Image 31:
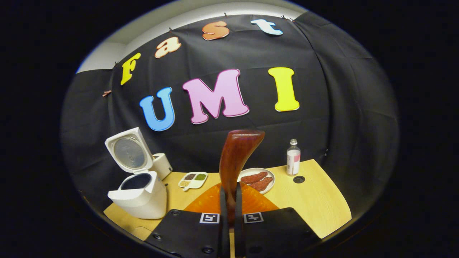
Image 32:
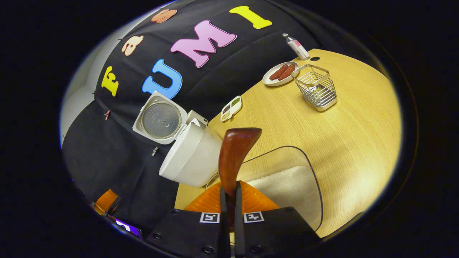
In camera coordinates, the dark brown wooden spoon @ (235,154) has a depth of 0.09 m.
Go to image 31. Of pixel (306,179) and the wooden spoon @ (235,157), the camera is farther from pixel (306,179).
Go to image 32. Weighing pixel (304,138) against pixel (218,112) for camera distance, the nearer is pixel (304,138).
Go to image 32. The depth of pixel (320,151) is 0.18 m.
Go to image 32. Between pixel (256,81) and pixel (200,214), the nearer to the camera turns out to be pixel (200,214).
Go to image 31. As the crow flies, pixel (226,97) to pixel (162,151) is 0.64 m.
